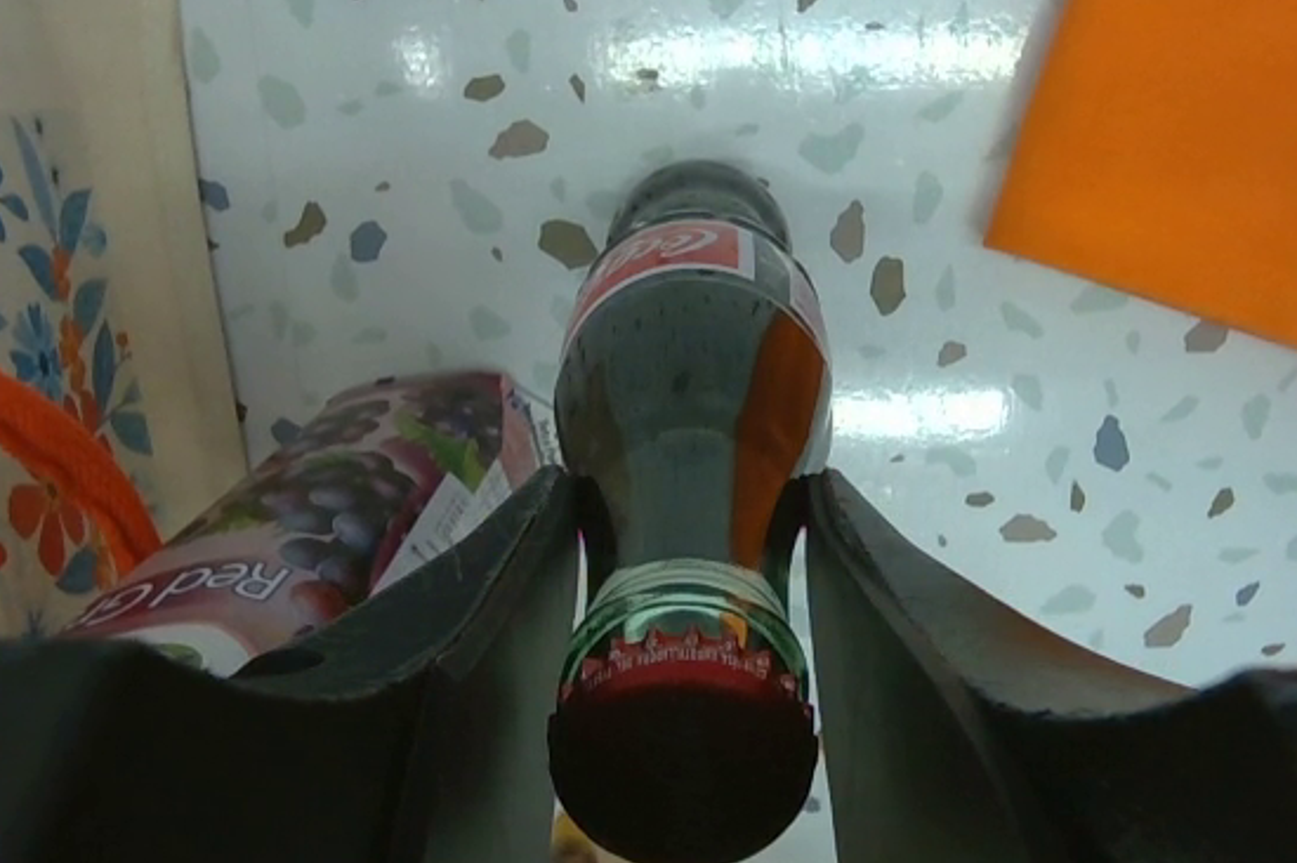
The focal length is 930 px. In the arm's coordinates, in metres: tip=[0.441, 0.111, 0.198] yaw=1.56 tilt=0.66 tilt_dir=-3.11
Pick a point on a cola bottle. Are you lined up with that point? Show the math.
Cola bottle: at (694, 357)
Spot straight below the gripper: (691, 489)
Error right in the picture ≈ 0.000 m
Error up in the picture ≈ 0.019 m
Picture right, in the arm's axes = (cos(yaw), sin(yaw)) = (cos(1.56), sin(1.56)) = (0.011, 1.000)
Picture up, in the arm's axes = (-sin(yaw), cos(yaw)) = (-1.000, 0.011)
Move = error right × picture right + error up × picture up = 0.000 × (0.011, 1.000) + 0.019 × (-1.000, 0.011) = (-0.019, 0.000) m
New position = tip + move = (0.441, 0.111) + (-0.019, 0.000) = (0.422, 0.111) m
Length of the move = √((-0.019)² + 0.000²) = 0.019 m
Lined up (within 0.02 m)? 0.019 < 0.02, so yes
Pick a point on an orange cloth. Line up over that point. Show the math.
Orange cloth: at (1225, 161)
Spot straight below the gripper: (691, 489)
Error right in the picture ≈ 0.158 m
Error up in the picture ≈ 0.055 m
Picture right, in the arm's axes = (cos(yaw), sin(yaw)) = (cos(1.56), sin(1.56)) = (0.011, 1.000)
Picture up, in the arm's axes = (-sin(yaw), cos(yaw)) = (-1.000, 0.011)
Move = error right × picture right + error up × picture up = 0.158 × (0.011, 1.000) + 0.055 × (-1.000, 0.011) = (-0.053, 0.159) m
New position = tip + move = (0.441, 0.111) + (-0.053, 0.159) = (0.388, 0.270) m
Length of the move = √((-0.053)² + 0.159²) = 0.168 m
Lined up before the move (within 0.02 m)? 0.168 ≥ 0.02, so no
